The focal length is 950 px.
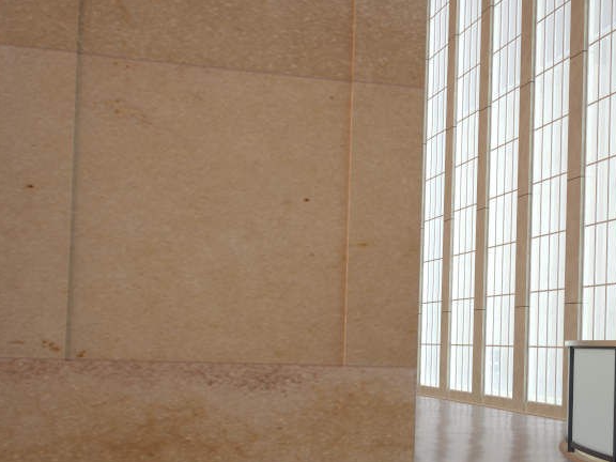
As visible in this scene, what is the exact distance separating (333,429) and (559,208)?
22.0m

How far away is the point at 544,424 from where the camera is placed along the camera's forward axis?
2012 cm

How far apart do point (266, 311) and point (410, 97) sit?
6.25 ft

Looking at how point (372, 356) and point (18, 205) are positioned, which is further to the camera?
point (372, 356)

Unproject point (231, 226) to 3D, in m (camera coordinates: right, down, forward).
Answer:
(-0.53, -0.03, 6.70)

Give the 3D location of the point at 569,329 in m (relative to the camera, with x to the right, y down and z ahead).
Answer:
(7.31, 2.75, 26.06)

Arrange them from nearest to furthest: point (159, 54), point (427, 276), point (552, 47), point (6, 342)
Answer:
point (6, 342)
point (159, 54)
point (552, 47)
point (427, 276)

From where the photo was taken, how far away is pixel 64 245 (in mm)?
6406

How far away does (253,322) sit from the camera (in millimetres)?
6657

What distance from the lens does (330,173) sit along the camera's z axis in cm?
690

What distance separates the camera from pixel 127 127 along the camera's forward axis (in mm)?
6617

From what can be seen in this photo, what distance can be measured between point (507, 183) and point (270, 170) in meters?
25.4

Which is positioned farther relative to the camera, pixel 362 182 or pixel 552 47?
pixel 552 47

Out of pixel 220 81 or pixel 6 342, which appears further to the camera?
pixel 220 81

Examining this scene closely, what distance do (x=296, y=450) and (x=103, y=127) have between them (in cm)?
260

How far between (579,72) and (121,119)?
73.0 ft

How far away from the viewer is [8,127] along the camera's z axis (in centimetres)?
641

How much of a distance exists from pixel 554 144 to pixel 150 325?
23416 mm

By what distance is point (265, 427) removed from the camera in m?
6.57

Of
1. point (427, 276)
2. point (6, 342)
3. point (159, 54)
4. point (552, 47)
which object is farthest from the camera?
point (427, 276)

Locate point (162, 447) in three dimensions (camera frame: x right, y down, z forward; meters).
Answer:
(-1.00, 1.48, 6.39)

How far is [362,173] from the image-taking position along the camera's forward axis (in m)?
6.92

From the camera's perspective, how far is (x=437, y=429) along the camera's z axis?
18.1m
